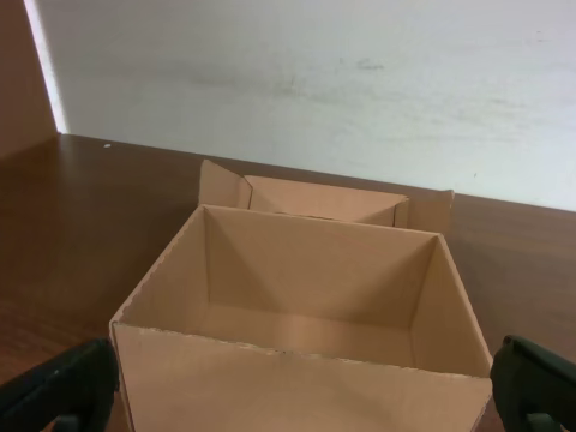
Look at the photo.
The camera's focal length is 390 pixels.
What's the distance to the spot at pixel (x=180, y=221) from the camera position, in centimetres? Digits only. 47.7
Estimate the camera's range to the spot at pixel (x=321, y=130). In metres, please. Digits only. 0.608
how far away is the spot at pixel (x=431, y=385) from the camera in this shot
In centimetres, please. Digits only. 18.4
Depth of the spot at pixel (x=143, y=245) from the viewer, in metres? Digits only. 0.431
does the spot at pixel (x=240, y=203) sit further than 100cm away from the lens no
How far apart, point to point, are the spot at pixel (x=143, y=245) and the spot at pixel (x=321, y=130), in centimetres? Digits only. 32.0
